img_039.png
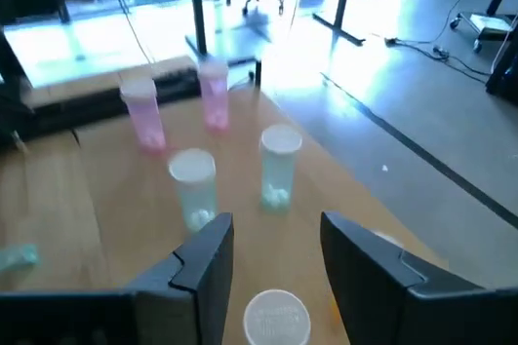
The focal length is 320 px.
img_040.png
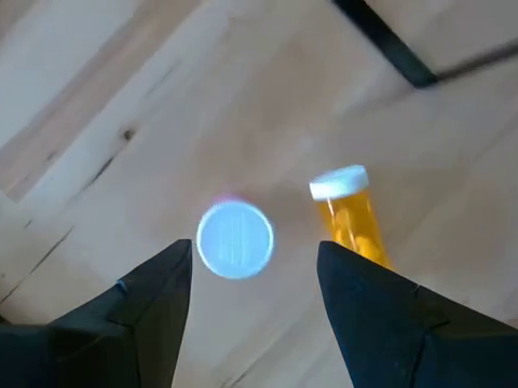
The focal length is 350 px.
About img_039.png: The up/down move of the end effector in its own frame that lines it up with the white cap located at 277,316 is 4.1 cm down.
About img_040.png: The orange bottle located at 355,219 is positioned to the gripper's right.
